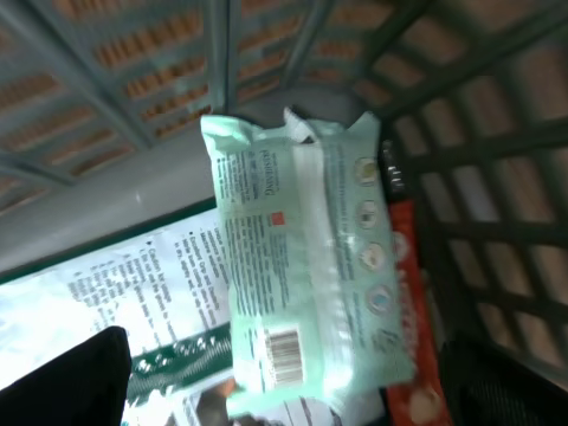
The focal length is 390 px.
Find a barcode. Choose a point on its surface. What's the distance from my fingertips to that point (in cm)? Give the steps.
Where the fingertips would meet: pixel (278, 349), depth ≈ 9.5 cm
Barcode: pixel (283, 342), depth ≈ 16.0 cm
Forward = object depth - fingertip depth = 16.0 - 9.5 = 6.5 cm
Right of the fingertips ≈ 0.1 cm
Down from the fingertips ≈ 2.0 cm
Straight-line distance = √(forward² + right² + down²) = √(6.5² + 0.1² + 2.0²) = 6.8 cm
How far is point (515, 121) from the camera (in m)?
0.128
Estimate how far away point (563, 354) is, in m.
0.162
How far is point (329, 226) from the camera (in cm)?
17.6
